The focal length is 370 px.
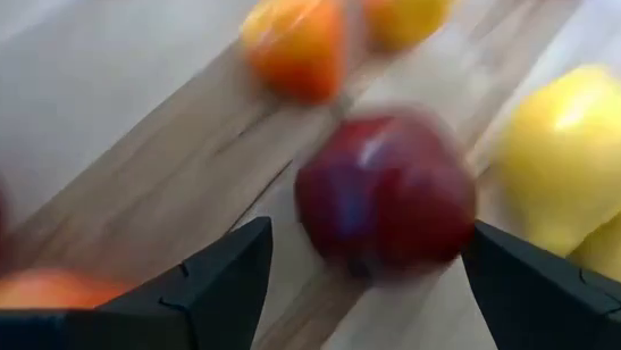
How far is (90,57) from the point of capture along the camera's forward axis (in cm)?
11.7

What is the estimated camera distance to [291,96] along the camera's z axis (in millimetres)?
118

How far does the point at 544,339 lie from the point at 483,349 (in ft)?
0.204

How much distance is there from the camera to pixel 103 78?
0.381ft

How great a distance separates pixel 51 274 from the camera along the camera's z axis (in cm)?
9.0

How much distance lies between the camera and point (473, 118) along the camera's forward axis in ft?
0.454

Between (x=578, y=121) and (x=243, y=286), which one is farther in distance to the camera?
(x=578, y=121)

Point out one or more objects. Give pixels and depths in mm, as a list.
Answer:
- dark red fruit (385, 193): 90 mm

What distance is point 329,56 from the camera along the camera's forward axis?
0.372 feet

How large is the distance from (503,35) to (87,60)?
15.5 centimetres

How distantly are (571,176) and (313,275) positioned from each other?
0.278 feet

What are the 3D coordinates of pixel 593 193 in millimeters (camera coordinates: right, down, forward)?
(86, 6, 106)

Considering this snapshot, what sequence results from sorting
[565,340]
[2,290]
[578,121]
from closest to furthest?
[565,340] < [2,290] < [578,121]

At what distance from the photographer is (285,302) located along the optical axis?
0.113 m

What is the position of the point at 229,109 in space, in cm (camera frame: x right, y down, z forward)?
(-2.6, -2.1, 12.1)

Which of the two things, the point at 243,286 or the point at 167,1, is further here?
the point at 167,1

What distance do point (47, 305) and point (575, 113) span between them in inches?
5.88

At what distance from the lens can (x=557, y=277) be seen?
6.6cm
